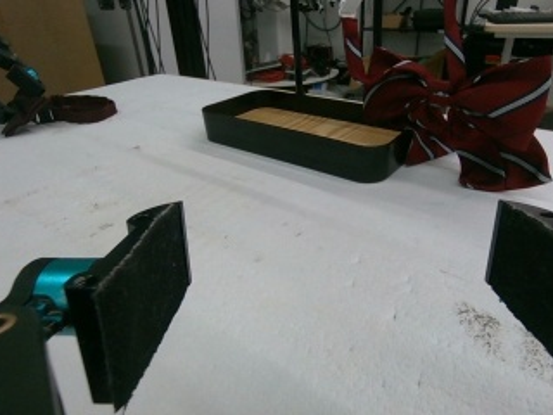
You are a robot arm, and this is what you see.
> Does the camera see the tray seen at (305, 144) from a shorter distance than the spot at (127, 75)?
Yes.
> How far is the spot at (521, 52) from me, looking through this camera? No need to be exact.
About 1.50 m.
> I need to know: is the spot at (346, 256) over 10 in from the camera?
No.
